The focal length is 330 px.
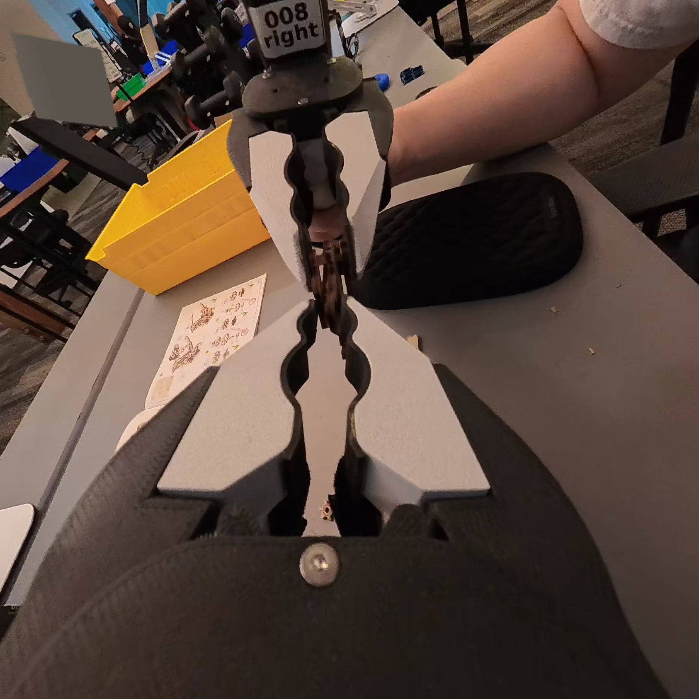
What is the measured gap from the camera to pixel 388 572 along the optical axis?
0.052 meters

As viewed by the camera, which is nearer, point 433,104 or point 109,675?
point 109,675

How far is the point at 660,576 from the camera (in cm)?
15.5

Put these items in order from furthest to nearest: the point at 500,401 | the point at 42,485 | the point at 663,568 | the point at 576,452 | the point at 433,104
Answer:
the point at 42,485 → the point at 433,104 → the point at 500,401 → the point at 576,452 → the point at 663,568

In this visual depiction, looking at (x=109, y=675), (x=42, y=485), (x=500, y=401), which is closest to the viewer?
(x=109, y=675)

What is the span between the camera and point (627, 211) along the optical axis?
1.222ft

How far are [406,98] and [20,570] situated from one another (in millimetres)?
772

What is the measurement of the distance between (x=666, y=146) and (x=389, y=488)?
54.7 centimetres

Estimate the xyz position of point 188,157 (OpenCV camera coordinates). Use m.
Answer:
(-0.268, -0.320, 0.521)

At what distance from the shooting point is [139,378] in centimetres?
40.2

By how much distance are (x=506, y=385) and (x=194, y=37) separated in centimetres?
115.2

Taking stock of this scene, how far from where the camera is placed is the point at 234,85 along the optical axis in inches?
31.61

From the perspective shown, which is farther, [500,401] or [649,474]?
[500,401]

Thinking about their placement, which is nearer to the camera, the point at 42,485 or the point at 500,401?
the point at 500,401

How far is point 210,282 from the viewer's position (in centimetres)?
45.5

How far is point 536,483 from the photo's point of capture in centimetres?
6.9

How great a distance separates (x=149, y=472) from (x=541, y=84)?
1.258 feet

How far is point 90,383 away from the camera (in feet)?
1.469

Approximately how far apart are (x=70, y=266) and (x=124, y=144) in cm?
338.8

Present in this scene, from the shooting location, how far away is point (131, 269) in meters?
0.453

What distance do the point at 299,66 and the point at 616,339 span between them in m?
0.254

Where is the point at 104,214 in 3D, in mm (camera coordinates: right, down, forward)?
(-3100, -1714, 3925)

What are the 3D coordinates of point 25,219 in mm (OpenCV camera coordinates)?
(-1925, -773, 1818)
